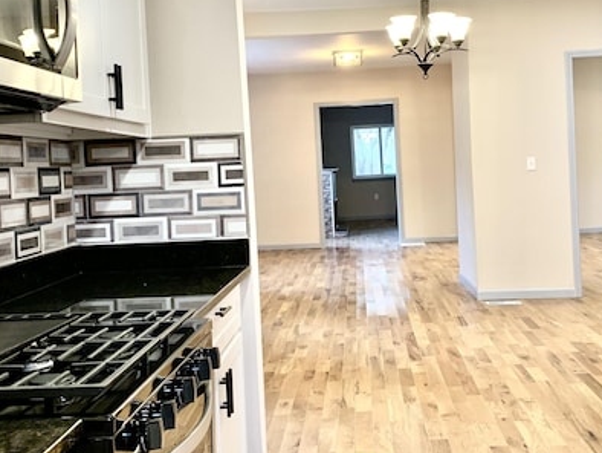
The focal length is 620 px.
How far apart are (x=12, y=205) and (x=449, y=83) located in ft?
23.2

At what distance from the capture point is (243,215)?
2.33m

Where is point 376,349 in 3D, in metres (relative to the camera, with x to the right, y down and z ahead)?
(0.49, 0.78, 4.04)

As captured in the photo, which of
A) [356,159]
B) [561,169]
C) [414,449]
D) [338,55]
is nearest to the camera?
[414,449]

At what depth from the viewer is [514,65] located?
4.84m

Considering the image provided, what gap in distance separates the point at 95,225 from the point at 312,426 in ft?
4.36

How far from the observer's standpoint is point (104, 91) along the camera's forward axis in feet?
6.10

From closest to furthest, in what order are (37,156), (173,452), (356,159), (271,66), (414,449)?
(173,452) < (37,156) < (414,449) < (271,66) < (356,159)

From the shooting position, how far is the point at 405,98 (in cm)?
827

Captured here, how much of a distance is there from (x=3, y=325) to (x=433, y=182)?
24.0ft

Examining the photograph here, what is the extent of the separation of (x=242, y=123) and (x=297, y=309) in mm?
3161

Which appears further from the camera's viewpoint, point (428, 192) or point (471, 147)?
point (428, 192)

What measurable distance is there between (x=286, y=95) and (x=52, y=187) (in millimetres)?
6393

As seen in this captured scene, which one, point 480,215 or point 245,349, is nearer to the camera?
point 245,349

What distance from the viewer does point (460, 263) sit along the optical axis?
19.5 ft

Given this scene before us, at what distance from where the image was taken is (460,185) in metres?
5.57

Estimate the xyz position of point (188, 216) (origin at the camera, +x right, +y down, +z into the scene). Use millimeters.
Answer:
(-410, -41, 2346)

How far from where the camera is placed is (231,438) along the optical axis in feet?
6.54

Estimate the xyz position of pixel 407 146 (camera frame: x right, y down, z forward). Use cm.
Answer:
(146, -110, 838)

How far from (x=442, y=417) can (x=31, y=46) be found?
237 cm

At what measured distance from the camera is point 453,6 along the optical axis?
193 inches

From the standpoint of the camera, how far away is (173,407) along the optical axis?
4.08 feet

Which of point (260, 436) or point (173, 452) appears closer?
point (173, 452)
